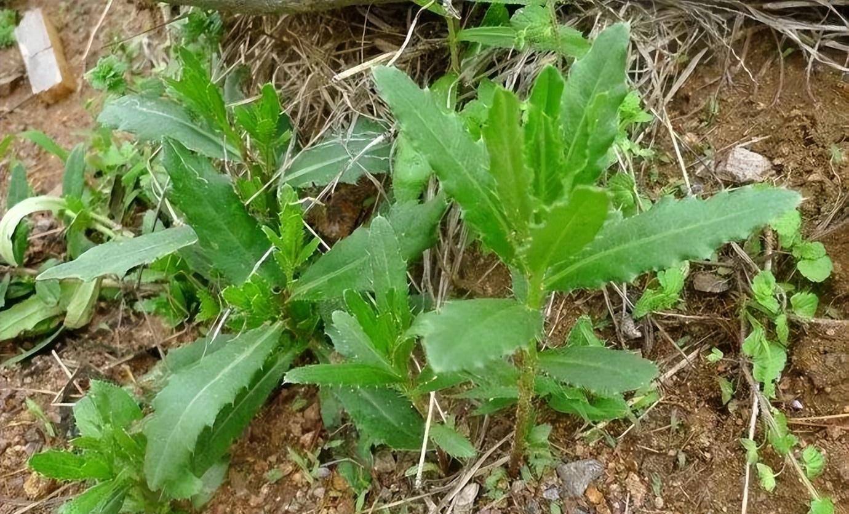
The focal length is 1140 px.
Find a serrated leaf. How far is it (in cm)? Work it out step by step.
Location: (670, 236)
Edges: (546, 281), (797, 194)
Span in pixels = √((797 - 546)² + (281 - 194)²) = 266 px
Real span ≈ 9.5 cm
Distance from the camera = focal length · real span / span in pixels = 1140 · 9.5 / 266 = 40.7 cm
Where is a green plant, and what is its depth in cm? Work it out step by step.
Location: (217, 261)
Edges: (197, 57), (207, 495)
Span in pixels = √((207 - 197)² + (495 - 57)²) = 438 px
Real span ≈ 20.5 cm
Distance from the camera = focal length · real span / span in pixels = 1140 · 20.5 / 438 = 53.4 cm
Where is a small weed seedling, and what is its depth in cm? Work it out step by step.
Location: (554, 221)
Edges: (517, 469), (544, 69)
Span in pixels = √((544 - 517)² + (469 - 69)²) = 401 px
Real span ≈ 14.4 cm
Distance from the camera = focal length · real span / span in pixels = 1140 · 14.4 / 401 = 40.9 cm
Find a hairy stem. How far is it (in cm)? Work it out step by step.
Location: (525, 382)
Edges: (514, 476), (536, 279)
Span in pixels = √((536 - 514)² + (476 - 279)²) = 198 px
Real span ≈ 7.9 cm
Distance from the camera = focal length · real span / span in pixels = 1140 · 7.9 / 198 = 45.5 cm
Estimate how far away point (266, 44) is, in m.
0.614
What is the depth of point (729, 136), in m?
0.542
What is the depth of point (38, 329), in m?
0.620
